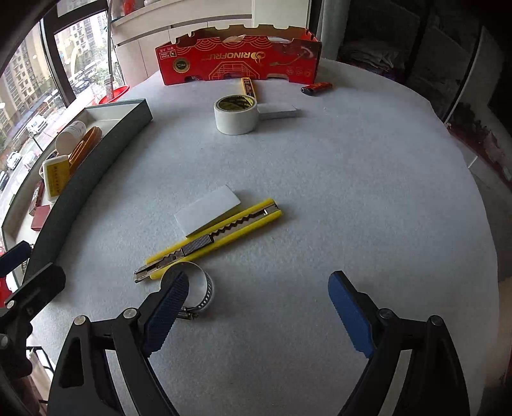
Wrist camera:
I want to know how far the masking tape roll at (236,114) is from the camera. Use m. That's 0.181m.
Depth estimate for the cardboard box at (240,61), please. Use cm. Somewhere near 25.4cm.
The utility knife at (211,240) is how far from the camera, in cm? Depth: 13.6cm.
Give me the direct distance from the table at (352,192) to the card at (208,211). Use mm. Estimated: 129mm.
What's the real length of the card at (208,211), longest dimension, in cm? I make the card at (208,211) about 5.0cm.
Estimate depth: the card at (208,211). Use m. The card at (208,211) sits about 0.147m away.
